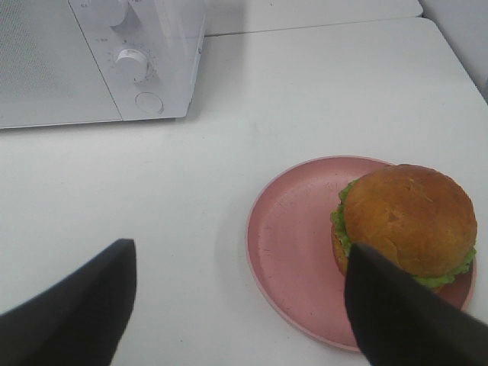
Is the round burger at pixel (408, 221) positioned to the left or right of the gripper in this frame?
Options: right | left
right
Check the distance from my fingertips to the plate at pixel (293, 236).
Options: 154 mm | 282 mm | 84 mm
282 mm
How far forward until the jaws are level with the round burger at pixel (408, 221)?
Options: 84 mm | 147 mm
147 mm
